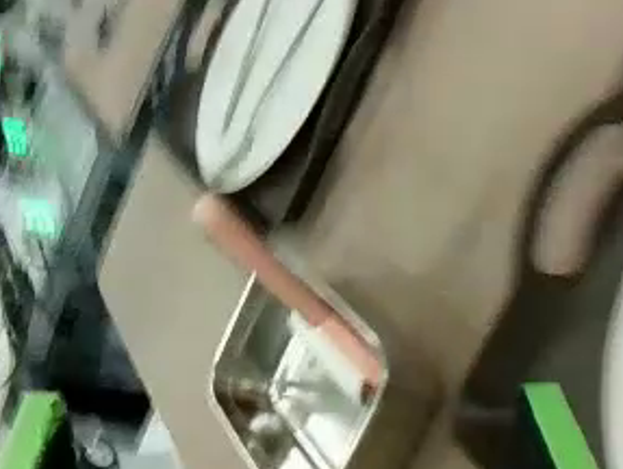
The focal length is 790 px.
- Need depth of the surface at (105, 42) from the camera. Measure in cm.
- It's 254.3 centimeters away.
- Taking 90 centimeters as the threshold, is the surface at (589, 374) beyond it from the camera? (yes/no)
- No.
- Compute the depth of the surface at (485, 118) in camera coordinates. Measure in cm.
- The surface at (485, 118) sits about 50.1 centimeters away.
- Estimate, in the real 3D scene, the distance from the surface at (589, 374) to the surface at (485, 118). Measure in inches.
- Around 7.6 inches, point to point.
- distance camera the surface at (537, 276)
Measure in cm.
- It's roughly 40.2 centimeters from the lens.
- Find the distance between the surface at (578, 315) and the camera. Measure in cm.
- Somewhere near 39.3 centimeters.
